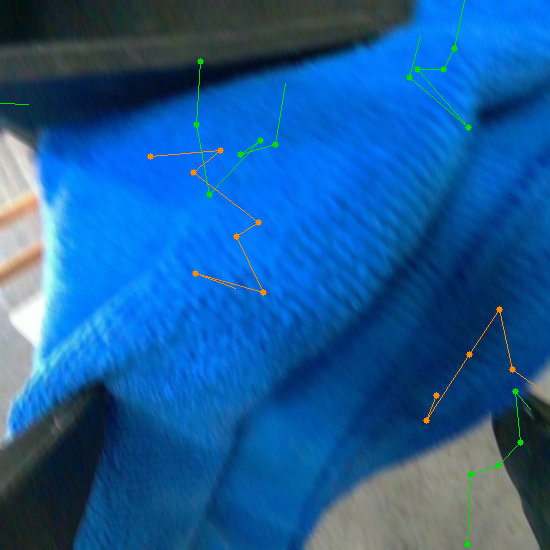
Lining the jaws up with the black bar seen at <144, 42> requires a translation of 2 cm left and 7 cm up.
